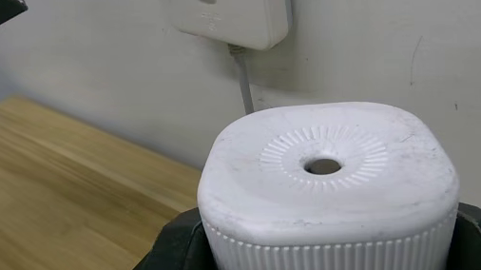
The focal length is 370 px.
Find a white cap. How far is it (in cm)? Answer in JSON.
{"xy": [332, 259], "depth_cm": 6.7}
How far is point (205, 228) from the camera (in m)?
0.078
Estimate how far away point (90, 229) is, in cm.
34.7
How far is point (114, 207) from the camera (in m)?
0.364
